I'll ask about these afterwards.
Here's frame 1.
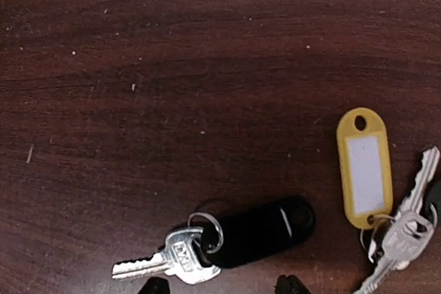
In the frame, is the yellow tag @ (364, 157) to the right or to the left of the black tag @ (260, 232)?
Right
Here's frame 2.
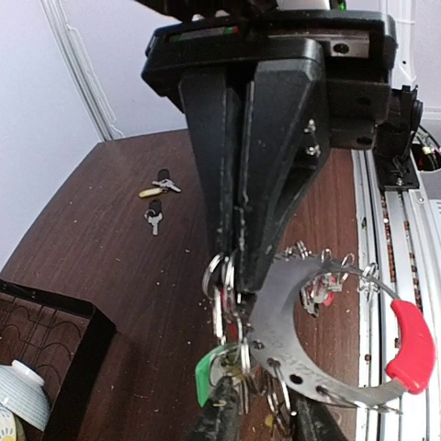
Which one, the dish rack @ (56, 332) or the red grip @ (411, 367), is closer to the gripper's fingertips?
The red grip
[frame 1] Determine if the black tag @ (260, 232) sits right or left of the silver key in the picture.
Left
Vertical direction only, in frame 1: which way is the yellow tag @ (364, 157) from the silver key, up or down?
Up
